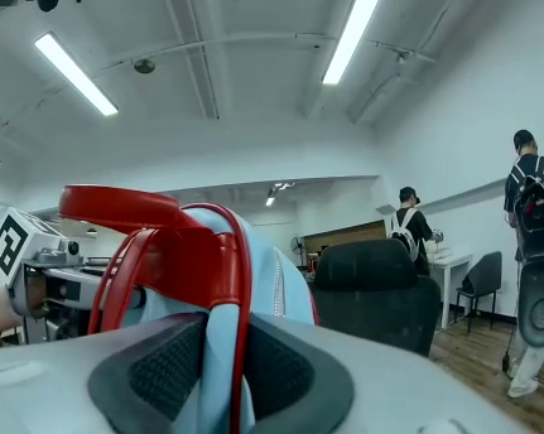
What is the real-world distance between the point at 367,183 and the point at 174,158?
145.05 inches

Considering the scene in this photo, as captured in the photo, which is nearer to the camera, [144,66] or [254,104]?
[144,66]

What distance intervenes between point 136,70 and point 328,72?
195.0 cm

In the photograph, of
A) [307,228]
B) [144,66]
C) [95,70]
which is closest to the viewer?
[144,66]

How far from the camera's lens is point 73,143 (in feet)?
7.97

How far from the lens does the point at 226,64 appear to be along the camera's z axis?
6.963 ft

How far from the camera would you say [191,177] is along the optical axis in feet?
9.20

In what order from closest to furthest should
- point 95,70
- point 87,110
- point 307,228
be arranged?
point 95,70 → point 87,110 → point 307,228

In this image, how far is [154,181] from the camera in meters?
2.70

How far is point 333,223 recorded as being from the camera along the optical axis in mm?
5406

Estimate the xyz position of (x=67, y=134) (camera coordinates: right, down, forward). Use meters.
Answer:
(-4.137, -1.826, 2.354)

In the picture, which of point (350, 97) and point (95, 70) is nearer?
point (95, 70)

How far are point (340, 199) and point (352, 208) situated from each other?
54.7 centimetres

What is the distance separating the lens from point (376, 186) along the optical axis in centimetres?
335.8

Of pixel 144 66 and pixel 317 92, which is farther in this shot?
pixel 317 92

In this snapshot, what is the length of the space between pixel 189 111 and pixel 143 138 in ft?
3.21

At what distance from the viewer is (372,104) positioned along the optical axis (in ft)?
9.20

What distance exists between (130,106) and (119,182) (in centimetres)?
135.4

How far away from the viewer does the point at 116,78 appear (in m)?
1.76

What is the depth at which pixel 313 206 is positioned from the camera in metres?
6.20

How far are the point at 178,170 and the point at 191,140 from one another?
0.58 metres

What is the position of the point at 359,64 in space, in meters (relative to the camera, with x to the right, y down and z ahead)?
(1.305, -2.048, 2.233)

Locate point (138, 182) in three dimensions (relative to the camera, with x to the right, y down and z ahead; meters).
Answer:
(-2.210, -0.605, 2.654)
